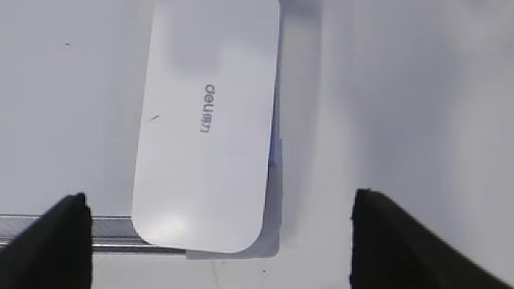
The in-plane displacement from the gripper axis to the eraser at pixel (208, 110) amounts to 4mm to the left and 23mm down.
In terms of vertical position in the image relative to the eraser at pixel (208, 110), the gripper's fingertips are further down.
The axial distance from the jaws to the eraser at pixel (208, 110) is 119mm.
